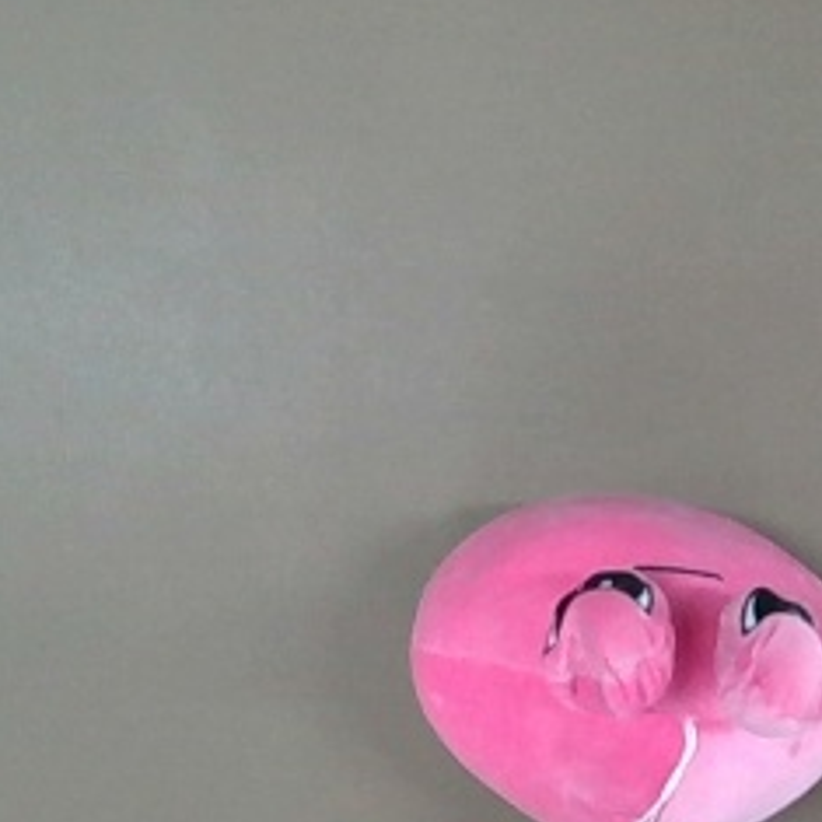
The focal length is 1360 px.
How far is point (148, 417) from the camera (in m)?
0.635
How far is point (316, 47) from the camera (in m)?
0.631
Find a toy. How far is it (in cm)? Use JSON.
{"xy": [631, 662], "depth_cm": 46.2}
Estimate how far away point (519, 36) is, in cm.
63.6
